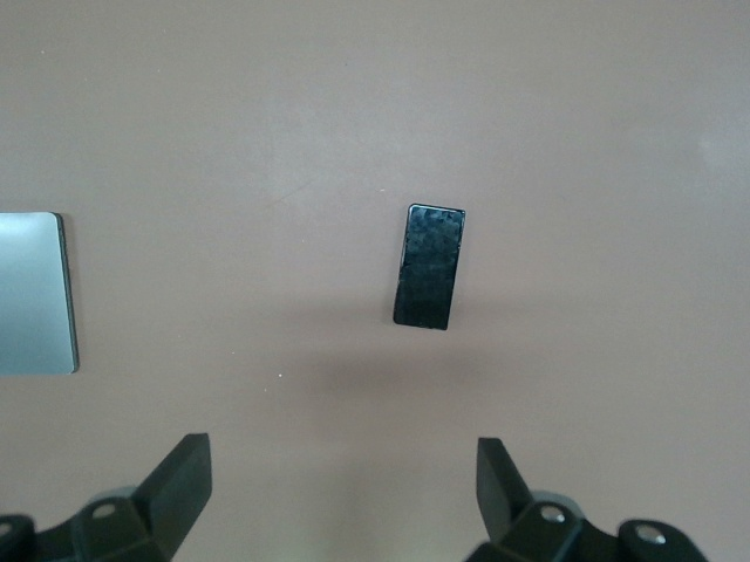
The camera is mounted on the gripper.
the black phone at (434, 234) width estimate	7 centimeters
